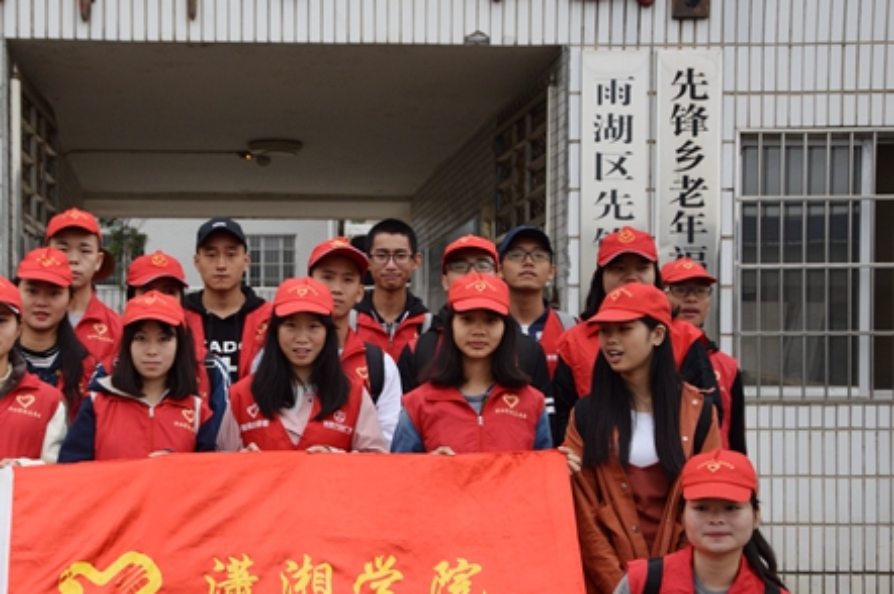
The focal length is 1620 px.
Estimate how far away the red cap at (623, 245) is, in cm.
486.0
